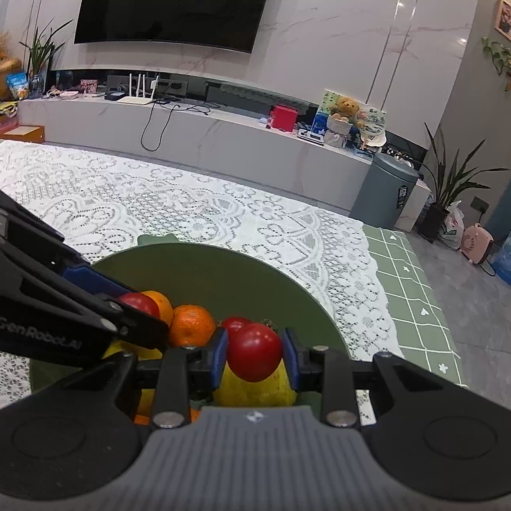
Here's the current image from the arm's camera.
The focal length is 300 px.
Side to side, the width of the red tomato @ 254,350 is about 2.9cm.
